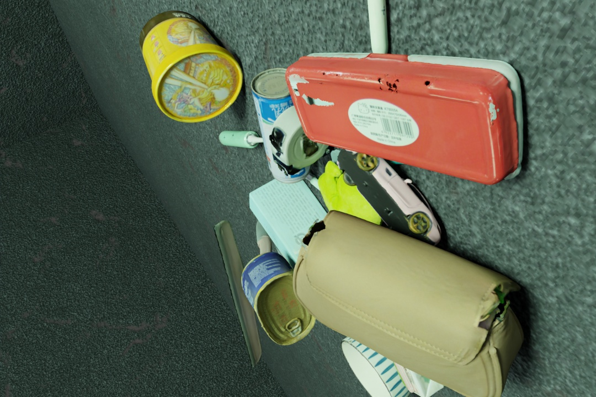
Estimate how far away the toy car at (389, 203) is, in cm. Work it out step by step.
Edge pixels: (348, 150), (434, 245)
True size across the view ≈ 11.7 cm
Size in pixels = √((434 − 348)² + (245 − 150)²) = 128 px
Focal length ≈ 510 px
Distance from the camera = focal length × true size ÷ size in pixels = 510 × 11.7 ÷ 128 = 46.6 cm
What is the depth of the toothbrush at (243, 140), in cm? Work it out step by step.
Edge pixels: (218, 139), (262, 139)
True size across the view ≈ 6.9 cm
Size in pixels = 262 − 218 = 44 px
Distance from the camera = focal length × true size ÷ size in pixels = 510 × 6.9 ÷ 44 = 80.0 cm
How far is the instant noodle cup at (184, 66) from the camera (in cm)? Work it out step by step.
Edge pixels: (186, 12), (186, 122)
True size across the view ≈ 15.0 cm
Size in pixels = 122 − 12 = 110 px
Distance from the camera = focal length × true size ÷ size in pixels = 510 × 15.0 ÷ 110 = 69.5 cm
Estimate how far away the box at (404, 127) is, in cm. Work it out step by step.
Edge pixels: (291, 98), (522, 119)
True size across the view ≈ 17.1 cm
Size in pixels = √((522 − 291)² + (119 − 98)²) = 232 px
Distance from the camera = focal length × true size ÷ size in pixels = 510 × 17.1 ÷ 232 = 37.6 cm
